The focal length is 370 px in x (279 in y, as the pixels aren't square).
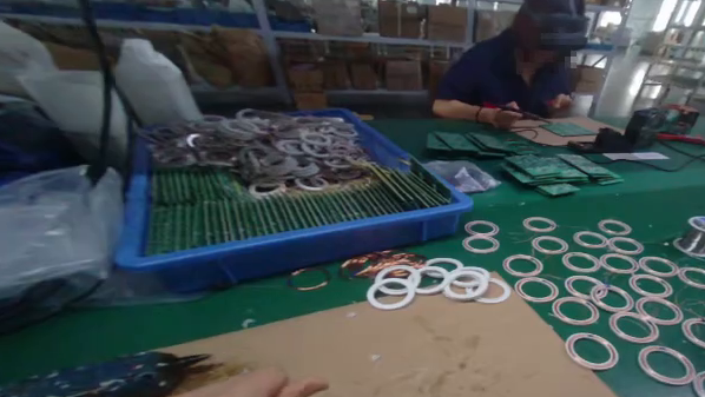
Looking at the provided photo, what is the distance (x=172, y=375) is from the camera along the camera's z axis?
327 millimetres

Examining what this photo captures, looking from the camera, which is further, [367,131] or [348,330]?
[367,131]

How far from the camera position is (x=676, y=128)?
1038 millimetres

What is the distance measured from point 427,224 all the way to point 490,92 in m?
0.935

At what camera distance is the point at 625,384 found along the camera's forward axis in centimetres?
24.0

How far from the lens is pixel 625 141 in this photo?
841 mm

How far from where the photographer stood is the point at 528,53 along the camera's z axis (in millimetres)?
1115

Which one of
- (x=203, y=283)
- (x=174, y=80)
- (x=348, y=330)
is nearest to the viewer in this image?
(x=348, y=330)

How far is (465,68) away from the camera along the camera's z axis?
1.171m

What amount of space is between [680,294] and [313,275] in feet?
1.463

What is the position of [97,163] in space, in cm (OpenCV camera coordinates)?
(-40.5, -6.4, 82.4)

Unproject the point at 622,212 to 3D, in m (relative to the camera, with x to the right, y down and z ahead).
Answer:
(0.457, 0.021, 0.536)

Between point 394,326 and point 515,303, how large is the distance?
0.136m

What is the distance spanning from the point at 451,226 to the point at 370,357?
26.6 cm

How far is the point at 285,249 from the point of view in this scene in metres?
0.444

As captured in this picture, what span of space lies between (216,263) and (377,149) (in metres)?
0.392

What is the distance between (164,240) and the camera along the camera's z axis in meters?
0.456

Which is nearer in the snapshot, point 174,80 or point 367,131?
point 367,131

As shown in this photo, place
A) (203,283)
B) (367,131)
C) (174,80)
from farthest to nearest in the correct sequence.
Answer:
(174,80)
(367,131)
(203,283)

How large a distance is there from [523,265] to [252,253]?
31.3 cm

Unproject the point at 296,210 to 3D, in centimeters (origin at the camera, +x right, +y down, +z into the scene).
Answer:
(-6.3, 2.3, 51.3)

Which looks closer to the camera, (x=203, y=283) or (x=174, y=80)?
(x=203, y=283)

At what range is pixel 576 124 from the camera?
1.071m
